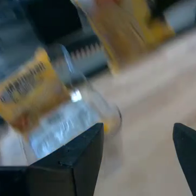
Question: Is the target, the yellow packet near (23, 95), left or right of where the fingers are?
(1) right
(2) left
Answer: (2)

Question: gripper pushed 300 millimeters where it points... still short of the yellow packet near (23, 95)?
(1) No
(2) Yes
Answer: (1)

